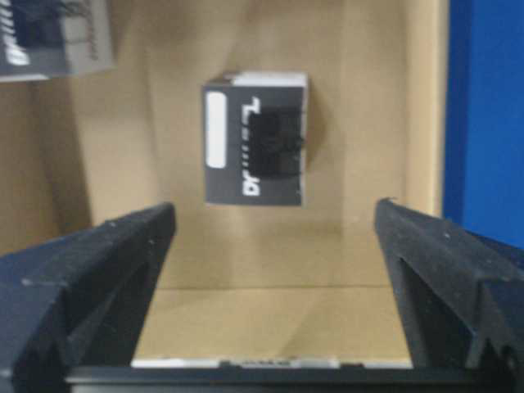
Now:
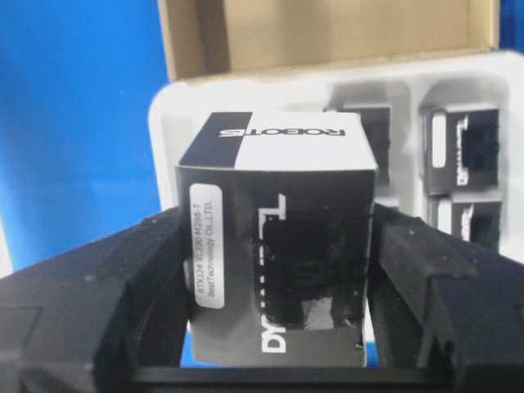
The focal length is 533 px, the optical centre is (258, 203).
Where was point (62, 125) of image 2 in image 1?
out of view
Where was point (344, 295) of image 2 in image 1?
out of view
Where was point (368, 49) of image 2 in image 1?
[275, 281]
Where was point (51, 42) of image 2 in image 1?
out of view
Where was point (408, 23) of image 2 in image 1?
[324, 255]
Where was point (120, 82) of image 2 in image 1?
out of view
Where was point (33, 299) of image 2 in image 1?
out of view
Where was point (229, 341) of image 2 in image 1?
out of view
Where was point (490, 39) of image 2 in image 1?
hidden
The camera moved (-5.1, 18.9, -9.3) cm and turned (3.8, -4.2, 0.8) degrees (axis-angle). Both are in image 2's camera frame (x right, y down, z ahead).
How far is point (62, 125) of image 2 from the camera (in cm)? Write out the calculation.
In image 1: out of view, so can't triangulate
Estimated depth: about 46.9 cm
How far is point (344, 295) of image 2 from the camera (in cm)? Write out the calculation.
In image 1: out of view, so can't triangulate
Estimated depth: about 13.0 cm
